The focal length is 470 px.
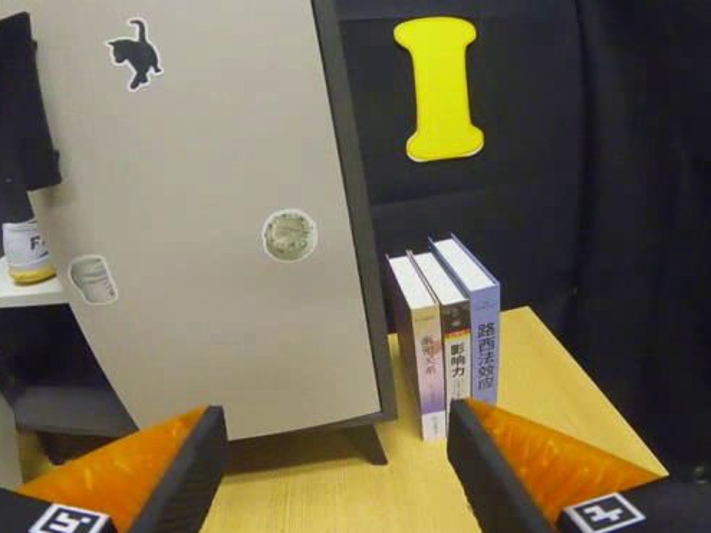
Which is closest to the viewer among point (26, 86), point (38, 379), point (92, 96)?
point (26, 86)

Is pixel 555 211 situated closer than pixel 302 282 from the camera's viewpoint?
No

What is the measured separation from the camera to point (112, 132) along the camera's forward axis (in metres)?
0.296

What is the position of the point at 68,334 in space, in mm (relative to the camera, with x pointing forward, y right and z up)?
(650, -472, -145)

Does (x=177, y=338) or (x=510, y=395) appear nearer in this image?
(x=177, y=338)

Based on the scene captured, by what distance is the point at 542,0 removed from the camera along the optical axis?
74.4cm

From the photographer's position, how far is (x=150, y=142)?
30.7cm

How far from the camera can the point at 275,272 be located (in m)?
0.379

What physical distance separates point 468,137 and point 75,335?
2.679ft

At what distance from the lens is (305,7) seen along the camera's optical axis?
291 mm

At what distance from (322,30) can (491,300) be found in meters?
0.361

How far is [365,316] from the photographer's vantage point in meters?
0.425

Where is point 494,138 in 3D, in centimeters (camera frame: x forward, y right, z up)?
(84.4, 28.0, 27.9)

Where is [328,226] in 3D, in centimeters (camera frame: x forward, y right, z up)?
(37.4, -2.2, 3.7)

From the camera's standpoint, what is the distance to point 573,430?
0.534 m

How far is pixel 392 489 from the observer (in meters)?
0.481

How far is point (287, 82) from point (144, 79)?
0.361 feet

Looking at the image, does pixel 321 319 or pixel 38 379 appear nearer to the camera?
pixel 321 319

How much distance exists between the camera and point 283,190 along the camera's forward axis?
350mm

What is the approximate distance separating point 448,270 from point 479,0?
0.612m

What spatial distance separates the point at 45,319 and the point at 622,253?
3.642 feet

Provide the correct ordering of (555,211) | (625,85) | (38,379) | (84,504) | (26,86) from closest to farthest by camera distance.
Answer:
(84,504) < (26,86) < (38,379) < (625,85) < (555,211)

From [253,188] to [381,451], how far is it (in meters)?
0.390
